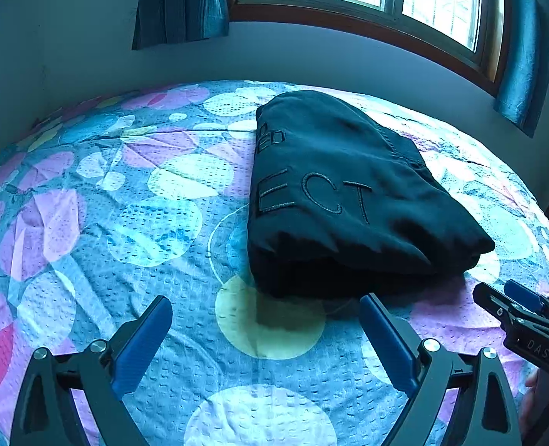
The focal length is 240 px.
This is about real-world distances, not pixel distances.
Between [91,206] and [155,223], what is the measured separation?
10.2cm

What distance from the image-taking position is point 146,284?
0.165 m

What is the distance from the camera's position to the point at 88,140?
0.339 meters

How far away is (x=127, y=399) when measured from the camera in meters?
0.098

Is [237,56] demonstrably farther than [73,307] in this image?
Yes

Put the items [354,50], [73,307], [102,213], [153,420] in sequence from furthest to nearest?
[354,50] > [102,213] > [73,307] > [153,420]

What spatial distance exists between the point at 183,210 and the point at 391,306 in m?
0.214

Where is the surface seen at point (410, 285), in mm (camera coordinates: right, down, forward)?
(122, 54, 182)

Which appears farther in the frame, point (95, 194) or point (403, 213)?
point (95, 194)

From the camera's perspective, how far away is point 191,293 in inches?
6.55

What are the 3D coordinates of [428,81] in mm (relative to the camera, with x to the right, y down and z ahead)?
(587, -541, 645)

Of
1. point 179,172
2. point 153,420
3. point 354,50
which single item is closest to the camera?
point 153,420

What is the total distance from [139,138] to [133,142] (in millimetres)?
17

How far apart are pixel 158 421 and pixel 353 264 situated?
0.531 ft

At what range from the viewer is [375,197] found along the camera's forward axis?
17.9 centimetres

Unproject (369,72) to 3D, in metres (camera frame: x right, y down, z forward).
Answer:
(0.332, -0.520, 0.657)

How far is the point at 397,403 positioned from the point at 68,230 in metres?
0.345

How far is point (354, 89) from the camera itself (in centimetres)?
70.4

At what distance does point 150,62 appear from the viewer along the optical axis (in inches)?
23.87

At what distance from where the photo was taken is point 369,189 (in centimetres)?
18.2

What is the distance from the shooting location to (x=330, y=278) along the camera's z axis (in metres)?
0.182

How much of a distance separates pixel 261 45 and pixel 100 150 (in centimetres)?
59.5

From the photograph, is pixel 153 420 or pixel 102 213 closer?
pixel 153 420
